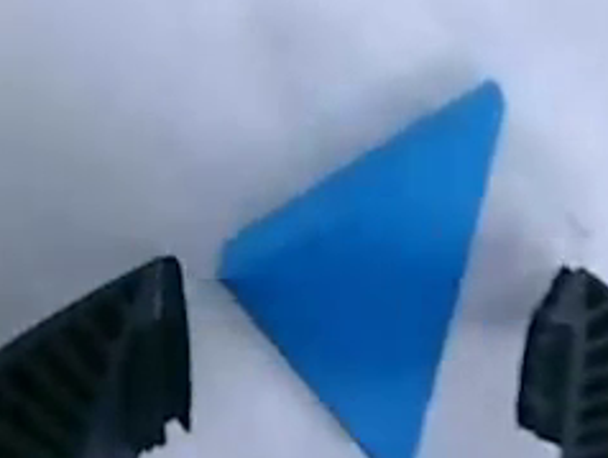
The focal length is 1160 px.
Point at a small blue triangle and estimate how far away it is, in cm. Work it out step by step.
Position in the image: (348, 275)
Opposite edges: (244, 232), (459, 290)
Span in pixels = sqrt((459 - 244)**2 + (290 - 232)**2) = 223 px
Physical span ~ 2.5 cm
Depth = focal length * physical span / span in pixels = 1160 * 2.5 / 223 = 13.0 cm
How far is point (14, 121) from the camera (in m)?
0.136
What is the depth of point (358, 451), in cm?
15.2
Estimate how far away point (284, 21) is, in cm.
12.9
